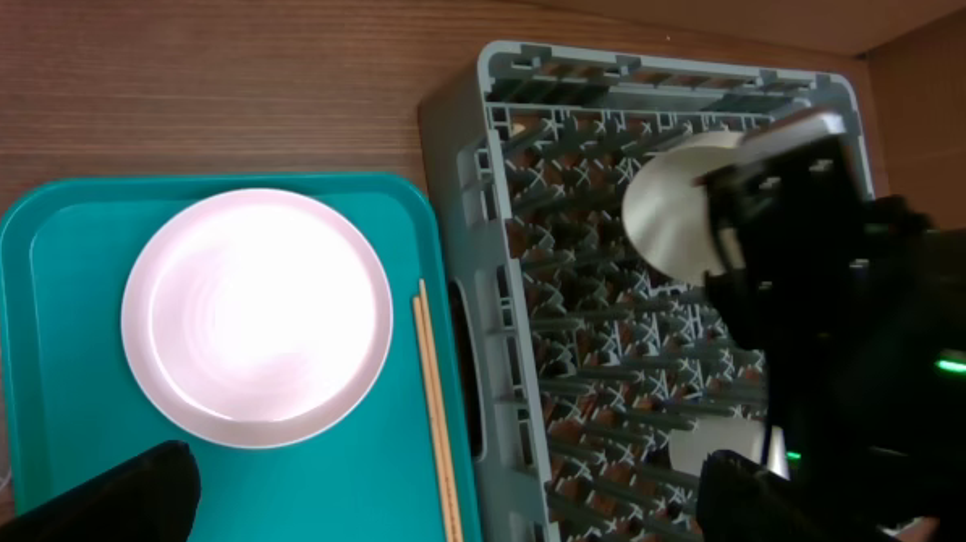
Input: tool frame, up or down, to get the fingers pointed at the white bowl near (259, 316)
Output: down
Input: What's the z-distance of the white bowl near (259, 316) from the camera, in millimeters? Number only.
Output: 392
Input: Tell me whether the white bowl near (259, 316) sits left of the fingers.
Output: Yes.
